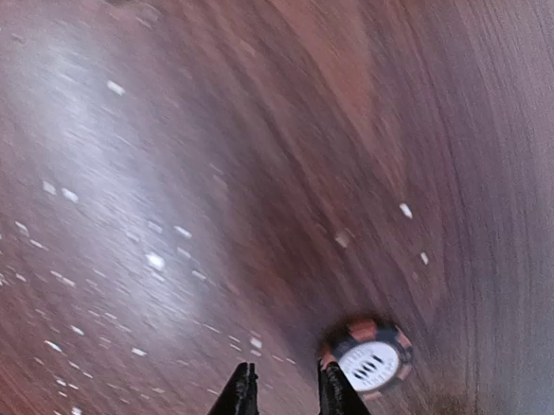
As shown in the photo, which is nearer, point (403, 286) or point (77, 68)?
point (77, 68)

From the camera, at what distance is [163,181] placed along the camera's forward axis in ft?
0.332

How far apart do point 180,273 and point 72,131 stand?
0.210 ft

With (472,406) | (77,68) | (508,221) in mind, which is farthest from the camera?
(472,406)

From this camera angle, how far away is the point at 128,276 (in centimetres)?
10.8

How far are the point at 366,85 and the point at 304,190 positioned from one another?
1.60 inches

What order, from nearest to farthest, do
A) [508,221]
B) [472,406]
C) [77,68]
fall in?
[77,68], [508,221], [472,406]

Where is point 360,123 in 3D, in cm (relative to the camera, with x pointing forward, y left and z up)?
(10.0, -2.7, 2.8)

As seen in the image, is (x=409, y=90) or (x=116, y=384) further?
(x=116, y=384)

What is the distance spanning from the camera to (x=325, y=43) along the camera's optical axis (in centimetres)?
9.4

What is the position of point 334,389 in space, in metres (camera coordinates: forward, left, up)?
(0.073, -0.015, -0.047)

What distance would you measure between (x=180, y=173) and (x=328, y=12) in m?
0.072

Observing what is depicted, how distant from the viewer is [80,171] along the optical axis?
3.87 inches

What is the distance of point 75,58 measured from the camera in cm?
8.9

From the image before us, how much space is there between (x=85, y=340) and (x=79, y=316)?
1.3cm

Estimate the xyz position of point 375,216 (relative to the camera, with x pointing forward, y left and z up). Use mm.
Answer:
(108, -34, -3)

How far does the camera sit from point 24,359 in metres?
0.116

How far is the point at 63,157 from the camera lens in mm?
97

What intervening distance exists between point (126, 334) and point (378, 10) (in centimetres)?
15.4

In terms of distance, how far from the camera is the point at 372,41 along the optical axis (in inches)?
3.70

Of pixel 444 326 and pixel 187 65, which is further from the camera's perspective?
pixel 444 326

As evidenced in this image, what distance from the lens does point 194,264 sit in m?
0.108

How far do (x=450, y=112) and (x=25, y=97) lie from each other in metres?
0.158
